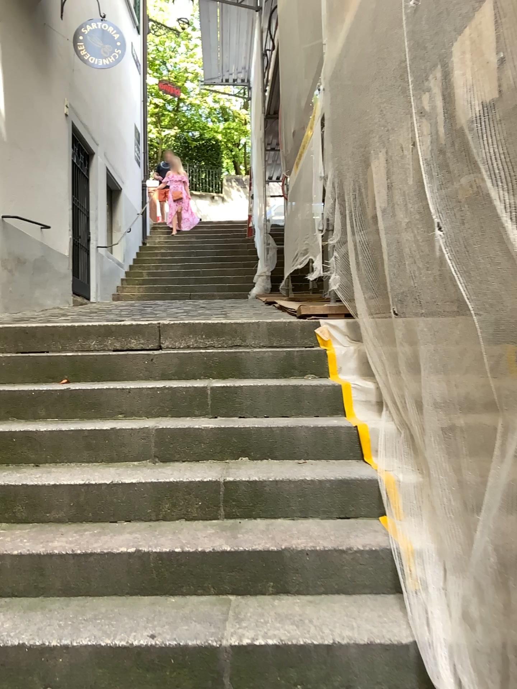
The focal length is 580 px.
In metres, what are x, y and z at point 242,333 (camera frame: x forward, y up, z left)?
(3.42, 0.05, 0.10)

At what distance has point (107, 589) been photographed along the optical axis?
1.95 m

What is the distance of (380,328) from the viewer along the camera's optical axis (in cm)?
271

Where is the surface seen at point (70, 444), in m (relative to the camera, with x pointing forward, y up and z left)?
(2.60, -0.46, 0.86)

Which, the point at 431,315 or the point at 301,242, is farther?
the point at 301,242

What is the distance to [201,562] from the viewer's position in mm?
1953

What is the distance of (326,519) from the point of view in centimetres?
220

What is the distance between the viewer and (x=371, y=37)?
103 inches

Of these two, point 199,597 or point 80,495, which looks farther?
point 80,495

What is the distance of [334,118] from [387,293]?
142cm

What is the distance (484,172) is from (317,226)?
261 cm

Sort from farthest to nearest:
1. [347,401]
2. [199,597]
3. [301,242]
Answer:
[301,242]
[347,401]
[199,597]

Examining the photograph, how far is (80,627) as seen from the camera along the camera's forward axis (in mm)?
1739

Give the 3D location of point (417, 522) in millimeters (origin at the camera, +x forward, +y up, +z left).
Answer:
(2037, -637, -559)

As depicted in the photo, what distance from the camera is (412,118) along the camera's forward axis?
210cm

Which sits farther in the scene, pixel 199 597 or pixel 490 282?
pixel 199 597

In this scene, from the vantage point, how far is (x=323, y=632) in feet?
5.56

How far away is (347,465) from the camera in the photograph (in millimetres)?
2361

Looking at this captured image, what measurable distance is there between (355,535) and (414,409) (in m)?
0.53

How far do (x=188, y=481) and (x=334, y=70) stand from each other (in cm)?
256

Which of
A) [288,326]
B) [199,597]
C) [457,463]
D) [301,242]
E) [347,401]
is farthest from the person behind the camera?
[301,242]

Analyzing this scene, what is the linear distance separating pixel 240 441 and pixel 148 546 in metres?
0.72

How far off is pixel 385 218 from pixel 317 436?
1003 mm
